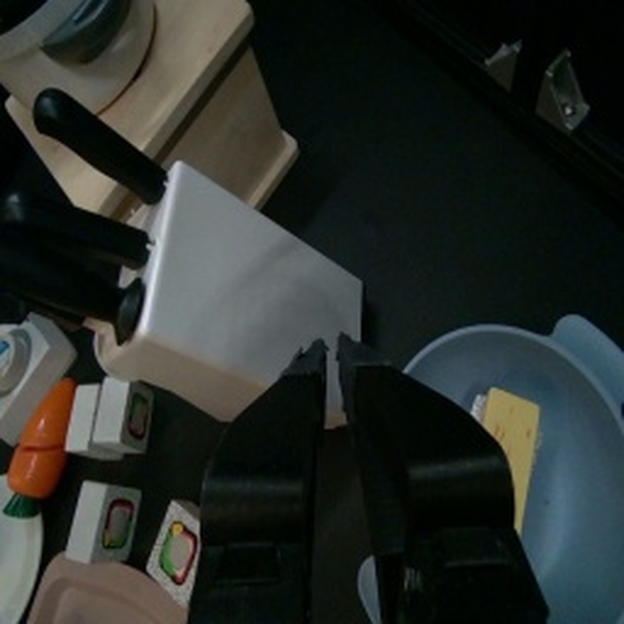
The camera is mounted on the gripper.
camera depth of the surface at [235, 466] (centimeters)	7.4
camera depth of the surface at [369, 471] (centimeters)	11.4
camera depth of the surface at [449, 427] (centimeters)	8.1
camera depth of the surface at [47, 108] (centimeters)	16.6
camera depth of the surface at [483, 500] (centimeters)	7.1
